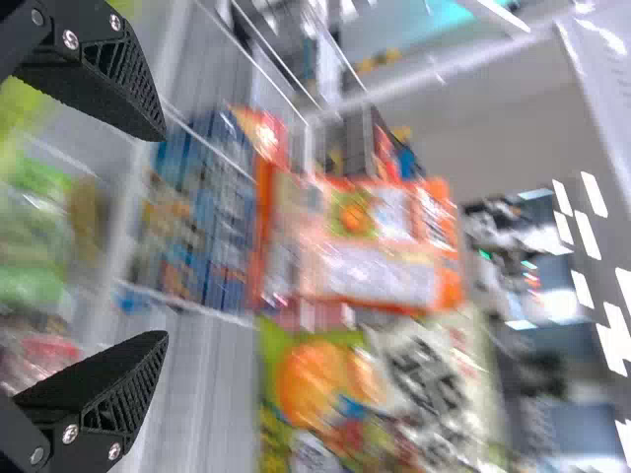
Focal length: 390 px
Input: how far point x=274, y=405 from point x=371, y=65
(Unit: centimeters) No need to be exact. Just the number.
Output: 226
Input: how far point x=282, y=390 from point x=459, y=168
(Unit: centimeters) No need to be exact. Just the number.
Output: 205
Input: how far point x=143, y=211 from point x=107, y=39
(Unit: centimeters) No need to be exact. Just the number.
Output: 41
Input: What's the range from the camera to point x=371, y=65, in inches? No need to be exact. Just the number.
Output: 89
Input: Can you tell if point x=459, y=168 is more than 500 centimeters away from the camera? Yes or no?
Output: no
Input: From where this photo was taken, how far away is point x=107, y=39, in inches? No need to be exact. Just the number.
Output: 4
